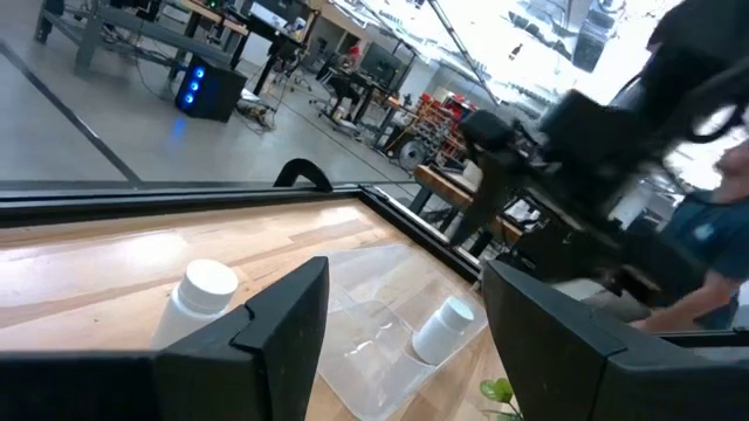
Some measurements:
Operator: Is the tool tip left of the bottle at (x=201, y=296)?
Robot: no
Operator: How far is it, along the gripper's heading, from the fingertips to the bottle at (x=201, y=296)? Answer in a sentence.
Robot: Measured along the approach axis, the fingertips are short of the bottle at (x=201, y=296) by 0.118 metres.
